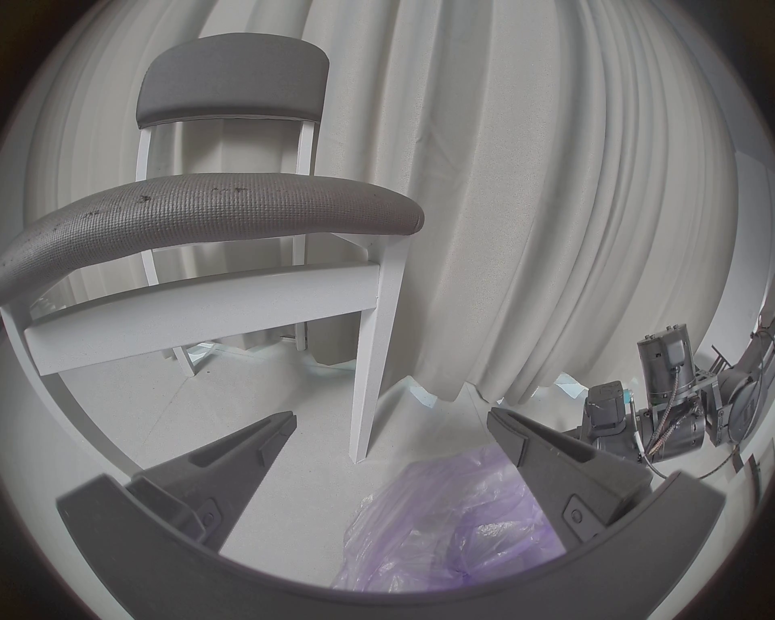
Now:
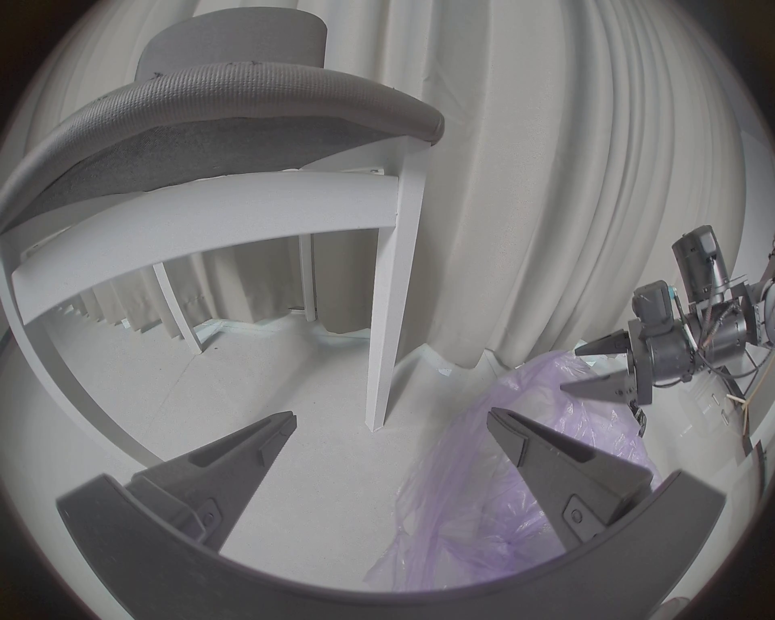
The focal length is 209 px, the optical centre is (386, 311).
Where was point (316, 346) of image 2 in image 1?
[305, 376]
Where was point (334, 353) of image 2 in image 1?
[322, 384]
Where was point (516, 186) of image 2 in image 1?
[499, 240]
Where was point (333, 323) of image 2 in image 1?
[321, 355]
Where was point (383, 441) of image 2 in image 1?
[364, 471]
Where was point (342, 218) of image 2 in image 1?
[328, 306]
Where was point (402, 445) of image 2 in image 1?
[382, 476]
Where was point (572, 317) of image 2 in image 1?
[550, 357]
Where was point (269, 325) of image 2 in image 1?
[260, 352]
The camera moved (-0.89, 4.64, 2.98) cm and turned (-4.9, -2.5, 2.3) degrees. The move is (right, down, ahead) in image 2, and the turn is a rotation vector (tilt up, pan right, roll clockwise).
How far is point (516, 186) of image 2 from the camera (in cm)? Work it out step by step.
In image 1: (499, 240)
Lens distortion: too large to triangulate
Depth by eye ≈ 27.9 cm
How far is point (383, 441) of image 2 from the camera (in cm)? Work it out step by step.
In image 1: (364, 471)
Lens distortion: too large to triangulate
Depth by eye ≈ 34.2 cm
